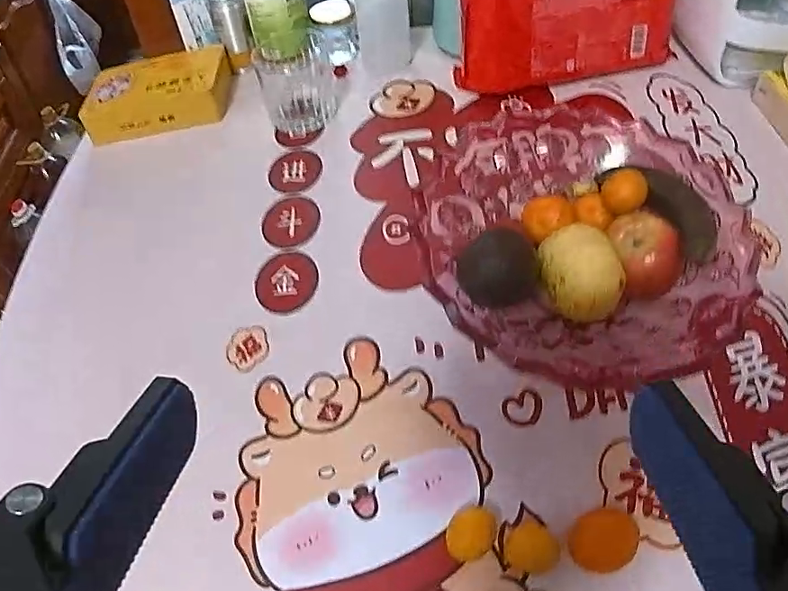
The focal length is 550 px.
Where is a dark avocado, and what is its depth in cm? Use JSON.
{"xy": [497, 268], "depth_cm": 36.3}
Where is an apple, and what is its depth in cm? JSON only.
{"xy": [647, 240], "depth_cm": 39.1}
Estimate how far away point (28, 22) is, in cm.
136.6
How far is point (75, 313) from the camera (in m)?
0.451
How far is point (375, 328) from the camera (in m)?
0.428
